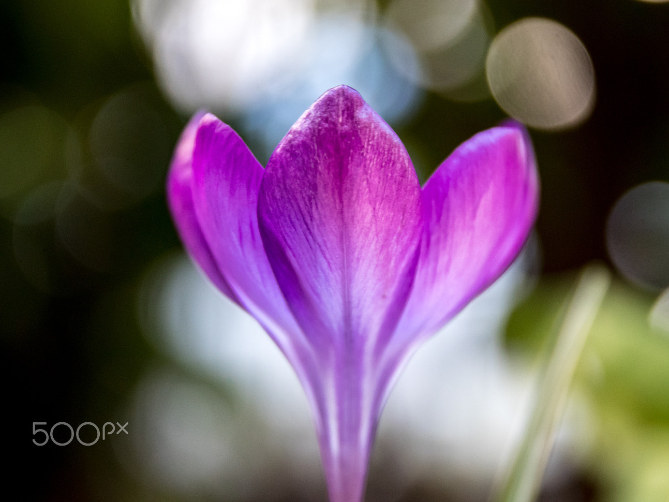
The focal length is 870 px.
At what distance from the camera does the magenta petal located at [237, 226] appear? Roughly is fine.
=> approximately 0.09 metres
